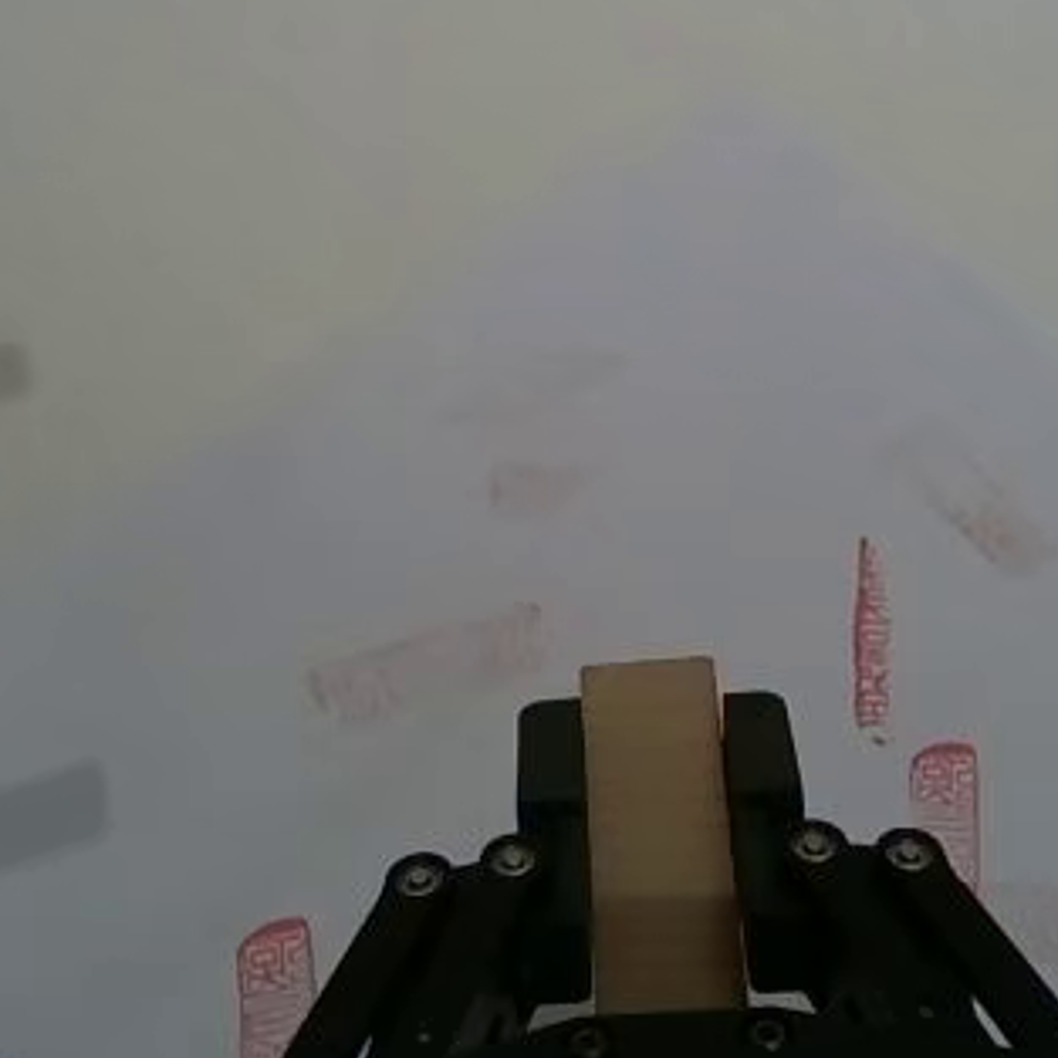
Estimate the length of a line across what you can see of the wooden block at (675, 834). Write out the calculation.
Physical size ≈ 1.7 cm
Edge pixels: (590, 840), (728, 831)
Size in pixels = √((728 - 590)² + (840 - 831)²) = 138 px
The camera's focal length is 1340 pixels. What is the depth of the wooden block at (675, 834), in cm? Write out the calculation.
Distance from the camera = focal length × physical size / size in pixels = 1340 × 1.7 / 138 = 16.5 cm
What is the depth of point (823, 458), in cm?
25.6
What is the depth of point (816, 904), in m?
0.149
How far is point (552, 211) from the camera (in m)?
0.277
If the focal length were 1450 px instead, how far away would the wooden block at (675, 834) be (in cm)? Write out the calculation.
Distance from the camera = focal length × physical size / size in pixels = 1450 × 1.7 / 138 = 17.9 cm
